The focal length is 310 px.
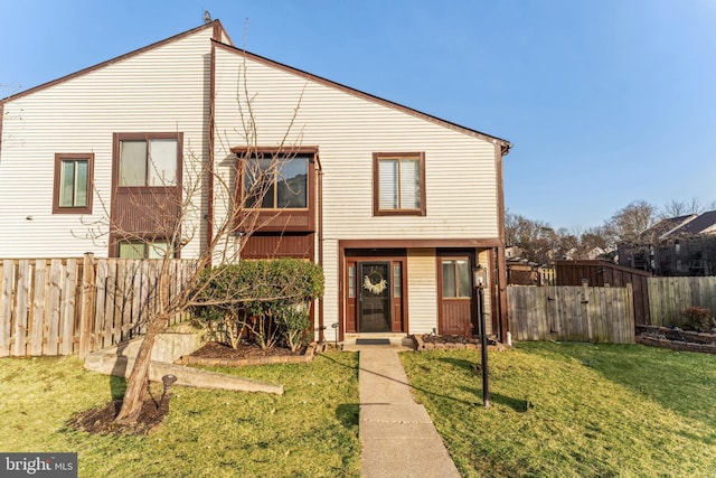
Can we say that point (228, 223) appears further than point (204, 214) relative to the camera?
No

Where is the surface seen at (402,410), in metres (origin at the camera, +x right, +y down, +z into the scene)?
(0.64, 2.50, 4.59)

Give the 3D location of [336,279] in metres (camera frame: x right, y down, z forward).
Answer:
(-0.62, 1.14, 8.91)

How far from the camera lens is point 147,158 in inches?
367

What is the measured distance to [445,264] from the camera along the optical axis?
931 cm

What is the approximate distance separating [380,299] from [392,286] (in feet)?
1.69

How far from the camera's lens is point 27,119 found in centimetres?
946

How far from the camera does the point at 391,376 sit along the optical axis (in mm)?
5973

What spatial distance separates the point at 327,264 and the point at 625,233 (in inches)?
1473

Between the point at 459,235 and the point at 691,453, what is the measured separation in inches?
236

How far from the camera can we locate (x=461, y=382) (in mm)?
5633

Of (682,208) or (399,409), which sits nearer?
(399,409)

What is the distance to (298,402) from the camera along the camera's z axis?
187 inches

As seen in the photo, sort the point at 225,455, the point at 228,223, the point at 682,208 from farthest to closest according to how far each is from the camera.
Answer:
the point at 682,208, the point at 228,223, the point at 225,455

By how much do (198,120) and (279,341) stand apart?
689cm

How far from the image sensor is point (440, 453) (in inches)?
137

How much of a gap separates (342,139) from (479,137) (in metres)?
3.99

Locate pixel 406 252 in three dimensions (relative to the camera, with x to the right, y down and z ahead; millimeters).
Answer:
(1443, 398, 9336)

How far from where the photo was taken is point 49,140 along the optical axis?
9.42m

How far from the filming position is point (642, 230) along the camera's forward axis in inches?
1270

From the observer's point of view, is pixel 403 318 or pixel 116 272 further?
pixel 403 318

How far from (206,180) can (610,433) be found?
10.1 m

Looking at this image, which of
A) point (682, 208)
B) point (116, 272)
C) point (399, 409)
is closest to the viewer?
point (399, 409)
